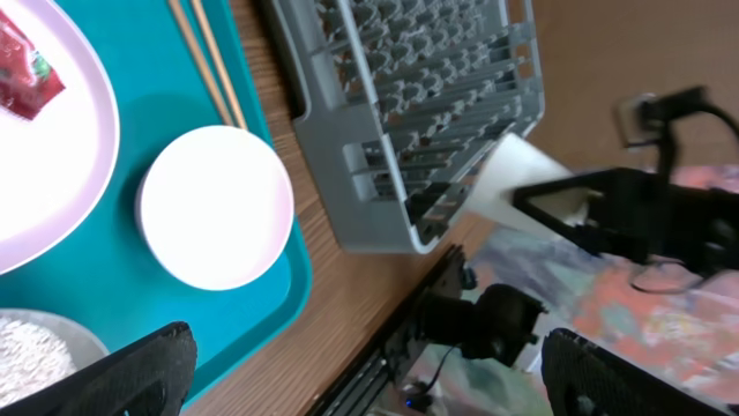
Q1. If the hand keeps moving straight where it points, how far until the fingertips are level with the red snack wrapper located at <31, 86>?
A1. The red snack wrapper located at <31, 86>: 15.3 centimetres.

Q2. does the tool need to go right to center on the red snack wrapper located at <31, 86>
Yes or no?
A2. No.

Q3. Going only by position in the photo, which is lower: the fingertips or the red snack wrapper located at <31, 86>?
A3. The fingertips are lower in the photo.

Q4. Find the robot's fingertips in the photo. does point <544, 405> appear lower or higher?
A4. In the photo, point <544, 405> appears lower than the robot's fingertips.

